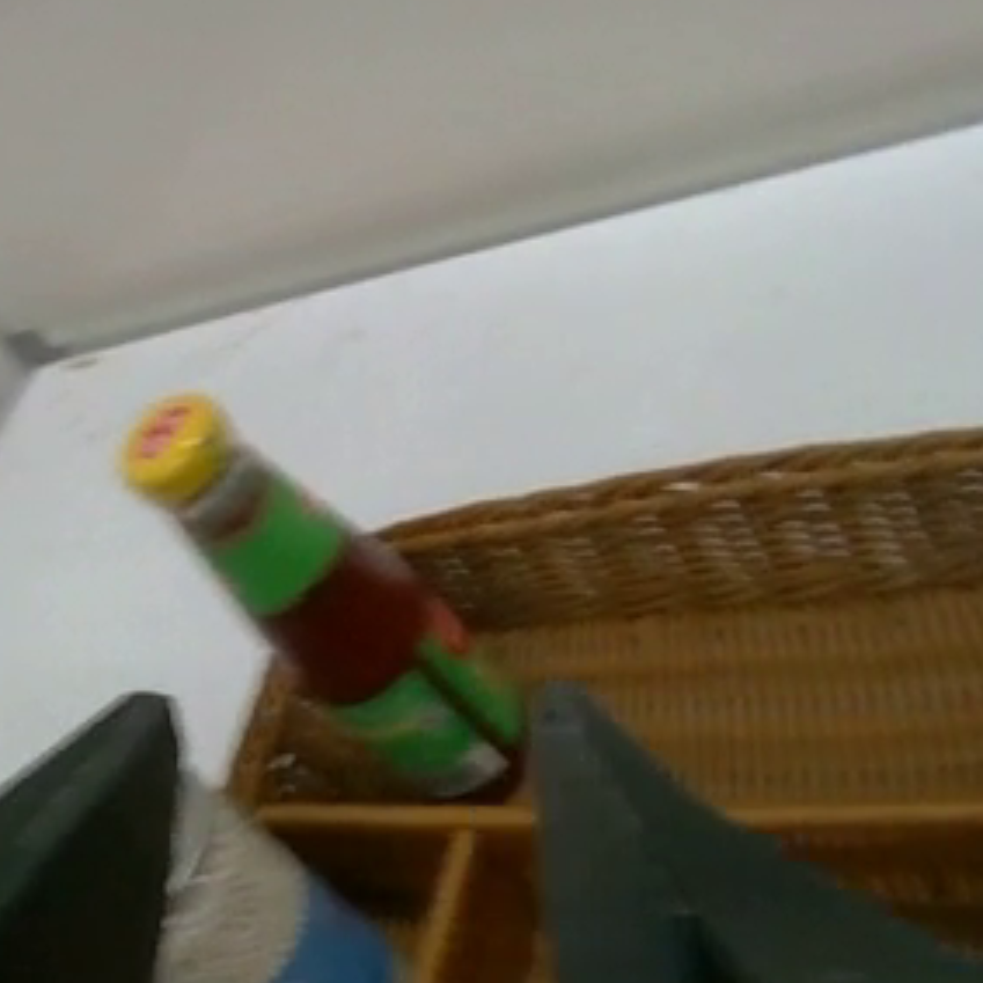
Input: width of the sauce bottle near <373, 640> (centimetres)? Reply in plain English.
Output: A gripper closing on the sauce bottle near <373, 640> needs an opening of about 5 cm.
Input: For this image, determine the depth of the sauce bottle near <373, 640>. In centimetres, please. Reply in plain English.
Output: The distance between the camera and the sauce bottle near <373, 640> comes out to 42 cm.
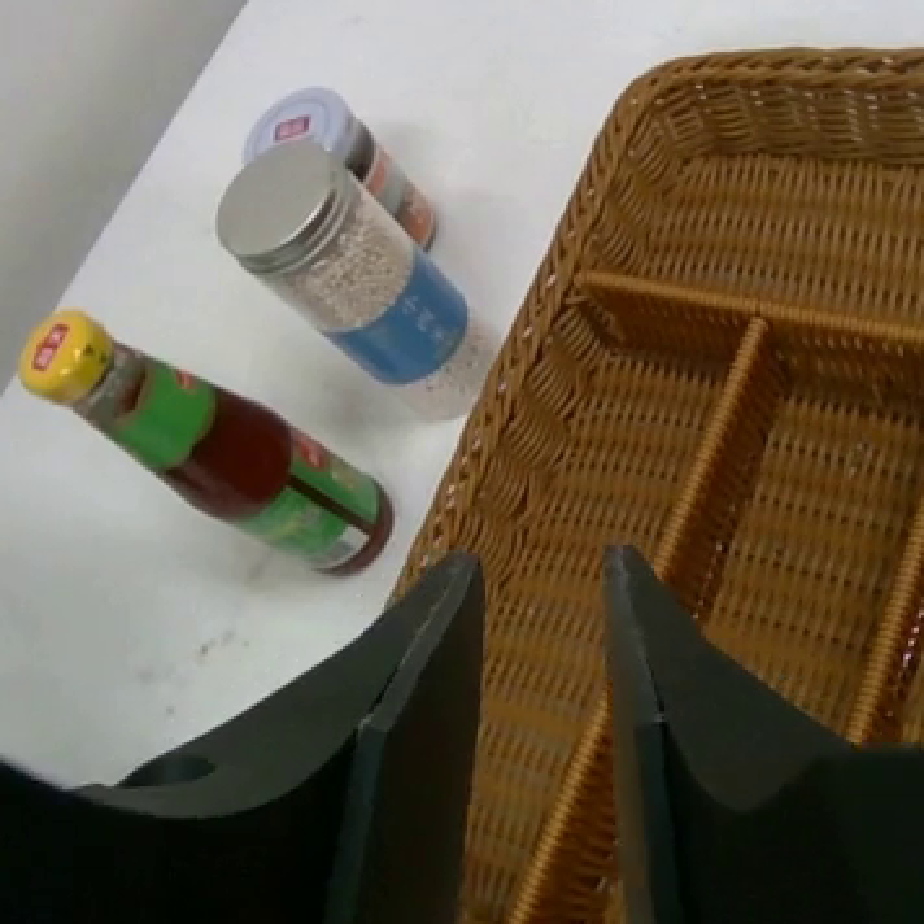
Input: For this image, determine the depth of the sauce bottle near <216, 445>. In centimetres, please. Reply in plain English.
Output: The distance between the camera and the sauce bottle near <216, 445> comes out to 41 cm.
